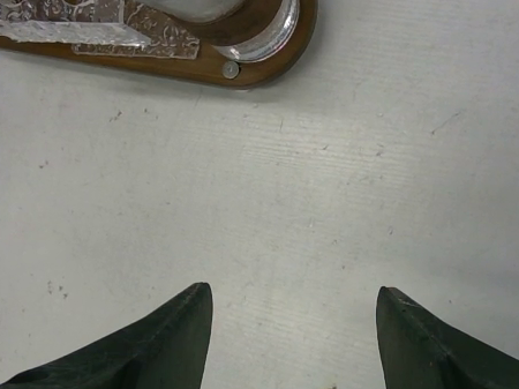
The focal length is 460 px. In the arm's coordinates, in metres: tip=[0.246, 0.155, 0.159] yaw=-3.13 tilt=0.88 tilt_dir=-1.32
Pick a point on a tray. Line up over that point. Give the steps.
Tray: pixel (263, 69)
Where the gripper would land: (361, 262)
Error right in the image ≈ -0.061 m
Error up in the image ≈ 0.124 m
Image right, in the arm's axes = (cos(yaw), sin(yaw)) = (cos(-3.13), sin(-3.13)) = (-1.000, -0.012)
Image up, in the arm's axes = (-sin(yaw), cos(yaw)) = (0.012, -1.000)
Move = error right × image right + error up × image up = -0.061 × (-1.000, -0.012) + 0.124 × (0.012, -1.000) = (0.062, -0.123) m
Target = tip + move = (0.246, 0.155) + (0.062, -0.123) = (0.308, 0.032) m
Length of the move = √(0.062² + (-0.123)²) = 0.138 m
Lined up before moving (within 0.02 m)? 0.138 ≥ 0.02, so no
